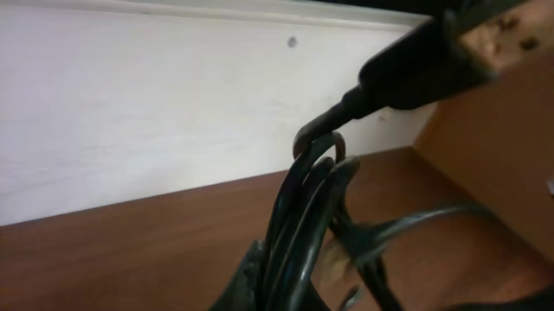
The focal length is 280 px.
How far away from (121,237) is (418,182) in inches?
30.12

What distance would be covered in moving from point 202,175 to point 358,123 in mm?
425

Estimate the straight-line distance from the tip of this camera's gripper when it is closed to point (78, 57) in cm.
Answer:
42.4

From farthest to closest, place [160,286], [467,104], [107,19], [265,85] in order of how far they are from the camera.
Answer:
[467,104]
[265,85]
[160,286]
[107,19]

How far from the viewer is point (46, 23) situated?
1.117 feet

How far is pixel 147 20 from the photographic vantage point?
15.23 inches

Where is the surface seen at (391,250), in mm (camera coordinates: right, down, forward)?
(247, 204, 607)

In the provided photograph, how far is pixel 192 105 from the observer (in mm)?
500

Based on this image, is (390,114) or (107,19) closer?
(107,19)

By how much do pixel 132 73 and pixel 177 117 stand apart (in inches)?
4.11

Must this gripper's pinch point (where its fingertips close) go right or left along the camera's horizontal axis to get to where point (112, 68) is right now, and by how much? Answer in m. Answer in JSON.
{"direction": "left", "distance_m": 0.238}

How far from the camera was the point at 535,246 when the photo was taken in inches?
27.77

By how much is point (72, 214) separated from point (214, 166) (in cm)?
27.9

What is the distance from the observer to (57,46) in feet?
1.178

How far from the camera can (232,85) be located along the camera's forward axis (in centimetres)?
50.9

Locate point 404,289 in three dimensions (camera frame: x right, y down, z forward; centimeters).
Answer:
(24.6, 25.9, 53.9)

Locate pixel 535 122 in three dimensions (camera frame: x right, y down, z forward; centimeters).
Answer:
(63.1, -8.3, 68.1)

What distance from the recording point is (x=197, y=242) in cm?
53.2

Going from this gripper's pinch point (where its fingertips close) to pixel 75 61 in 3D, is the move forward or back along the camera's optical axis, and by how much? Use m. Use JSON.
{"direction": "forward", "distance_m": 0.283}

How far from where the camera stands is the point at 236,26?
44.7 centimetres

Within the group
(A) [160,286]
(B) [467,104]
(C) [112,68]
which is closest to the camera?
(C) [112,68]

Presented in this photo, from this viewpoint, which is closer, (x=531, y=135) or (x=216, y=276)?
(x=216, y=276)

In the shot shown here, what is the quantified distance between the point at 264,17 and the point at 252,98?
14.8 centimetres

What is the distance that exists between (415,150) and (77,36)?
0.949 meters

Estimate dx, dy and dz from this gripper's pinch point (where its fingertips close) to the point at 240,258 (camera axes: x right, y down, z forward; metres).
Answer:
(-0.069, 0.158, 0.429)

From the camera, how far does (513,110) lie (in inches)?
28.12
